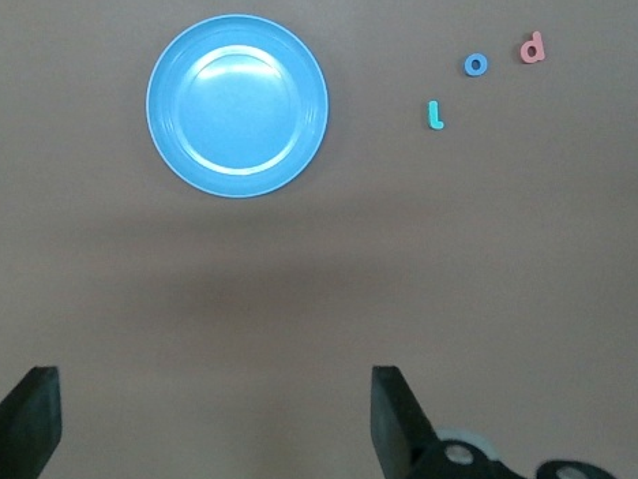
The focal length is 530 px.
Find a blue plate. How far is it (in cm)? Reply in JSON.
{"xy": [236, 93], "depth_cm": 59.1}
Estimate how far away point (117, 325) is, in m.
0.638
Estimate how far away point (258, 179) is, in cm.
59.8
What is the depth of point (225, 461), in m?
0.664
